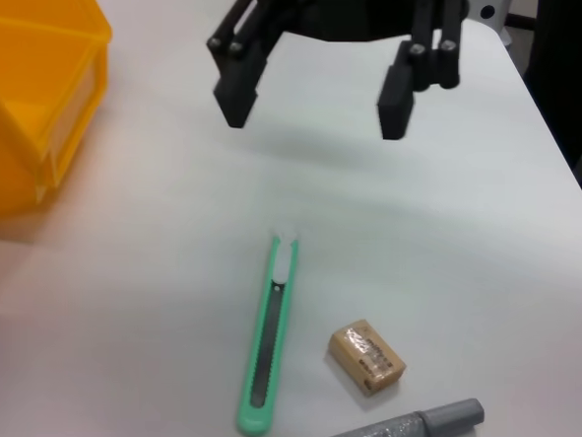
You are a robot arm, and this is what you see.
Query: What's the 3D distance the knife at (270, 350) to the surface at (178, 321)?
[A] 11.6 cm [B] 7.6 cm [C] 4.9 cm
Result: C
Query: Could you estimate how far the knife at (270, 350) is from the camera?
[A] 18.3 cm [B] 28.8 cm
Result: B
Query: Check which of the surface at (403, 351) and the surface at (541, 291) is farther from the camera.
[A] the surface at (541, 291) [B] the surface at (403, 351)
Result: A
